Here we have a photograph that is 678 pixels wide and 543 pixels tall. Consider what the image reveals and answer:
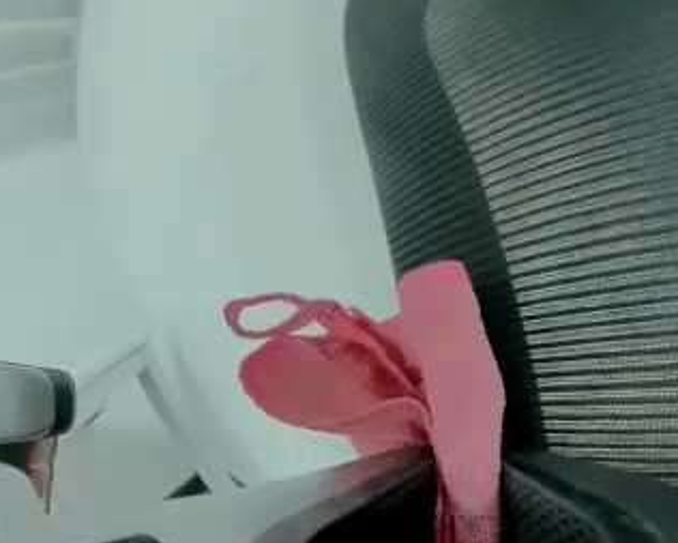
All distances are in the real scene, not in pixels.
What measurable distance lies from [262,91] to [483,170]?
29.8 cm

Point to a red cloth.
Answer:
[398,376]

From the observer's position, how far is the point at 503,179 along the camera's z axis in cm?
11.6

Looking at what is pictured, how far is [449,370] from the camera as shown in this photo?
8.7 centimetres

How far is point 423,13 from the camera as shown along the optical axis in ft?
0.476

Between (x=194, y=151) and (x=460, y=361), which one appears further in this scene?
(x=194, y=151)

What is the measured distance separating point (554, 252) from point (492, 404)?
60 millimetres

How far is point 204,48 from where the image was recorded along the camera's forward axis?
1.343 feet

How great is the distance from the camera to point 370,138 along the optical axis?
15.6 centimetres

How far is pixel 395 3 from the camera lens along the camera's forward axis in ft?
0.504

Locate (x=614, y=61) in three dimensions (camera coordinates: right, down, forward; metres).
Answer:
(0.084, -0.075, 0.071)

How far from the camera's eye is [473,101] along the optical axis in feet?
0.412

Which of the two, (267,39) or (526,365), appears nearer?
(526,365)

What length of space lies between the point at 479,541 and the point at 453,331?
0.066 meters

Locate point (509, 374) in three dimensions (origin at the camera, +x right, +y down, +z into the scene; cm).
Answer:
(6.4, 4.1, 11.0)

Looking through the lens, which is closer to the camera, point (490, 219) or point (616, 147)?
point (616, 147)

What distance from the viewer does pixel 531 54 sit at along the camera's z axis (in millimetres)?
99

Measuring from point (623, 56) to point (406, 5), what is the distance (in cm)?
12.4
